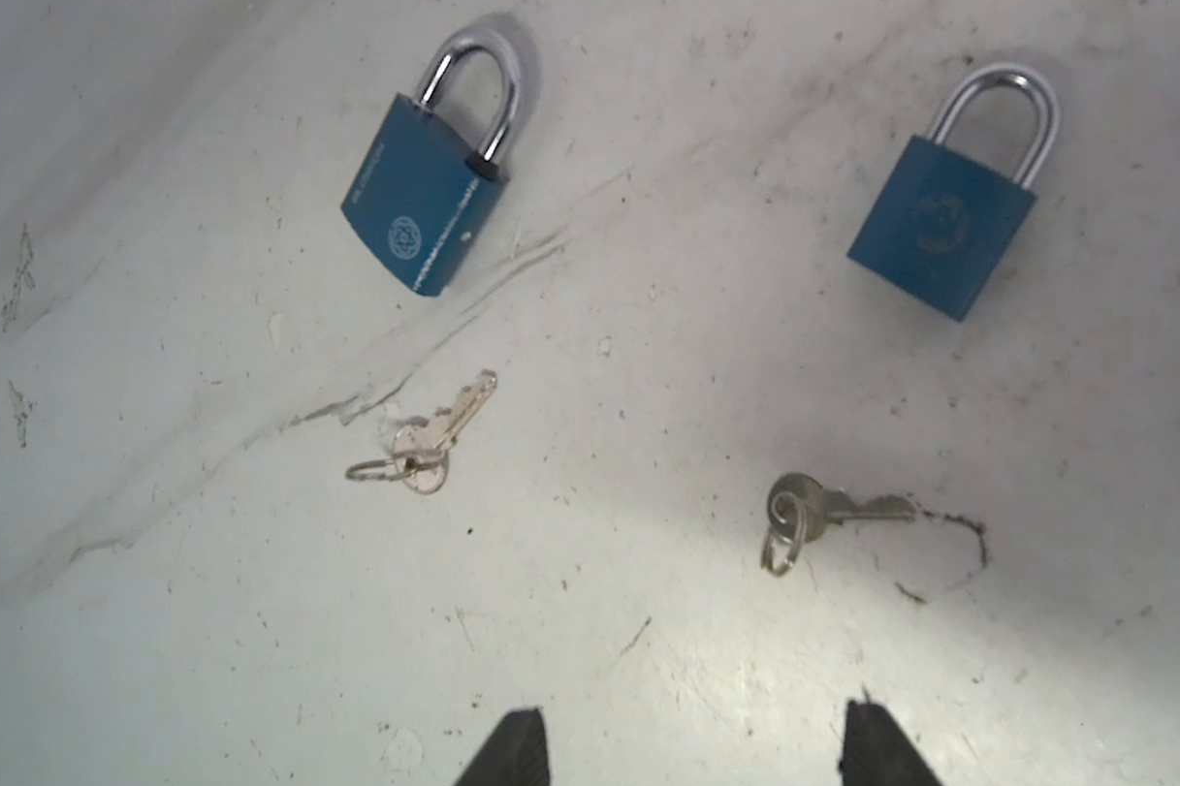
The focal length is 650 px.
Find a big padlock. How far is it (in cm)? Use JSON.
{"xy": [947, 213], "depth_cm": 11.8}
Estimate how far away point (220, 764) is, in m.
0.234
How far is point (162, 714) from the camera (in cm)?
24.8
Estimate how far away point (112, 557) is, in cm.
25.8
